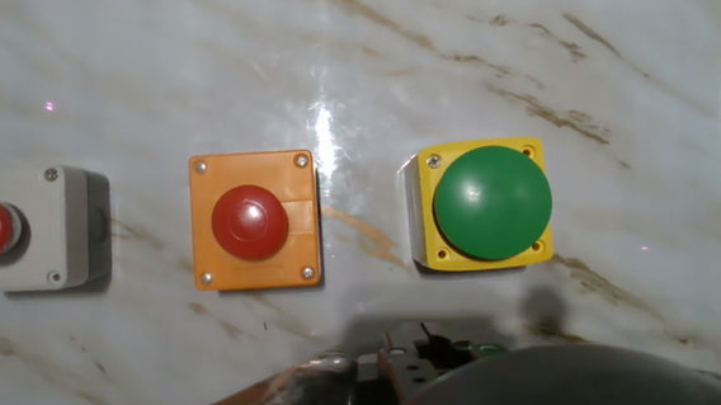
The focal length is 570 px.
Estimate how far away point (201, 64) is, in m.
0.396
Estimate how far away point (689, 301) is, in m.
0.387
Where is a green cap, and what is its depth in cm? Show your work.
Position in the image: (494, 193)
Opposite edges: (434, 203), (551, 203)
Span in pixels = 551 - 434 = 117 px
Actual span: about 6.1 cm
Distance = focal length * actual span / span in pixels = 570 * 6.1 / 117 = 29.7 cm
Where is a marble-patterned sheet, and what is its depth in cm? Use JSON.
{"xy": [113, 74], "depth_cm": 39.6}
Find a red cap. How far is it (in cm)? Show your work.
Position in the image: (251, 222)
Opposite edges: (212, 222), (287, 222)
Span in pixels = 287 - 212 = 75 px
Actual span: about 4.0 cm
Distance = focal length * actual span / span in pixels = 570 * 4.0 / 75 = 30.4 cm
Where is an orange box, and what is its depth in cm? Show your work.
Position in the image: (279, 172)
Opposite edges: (251, 152), (258, 287)
Span in pixels = sqrt((258 - 251)^2 + (287 - 152)^2) = 135 px
Actual span: about 7.7 cm
Distance = focal length * actual span / span in pixels = 570 * 7.7 / 135 = 32.5 cm
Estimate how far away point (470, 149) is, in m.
0.324
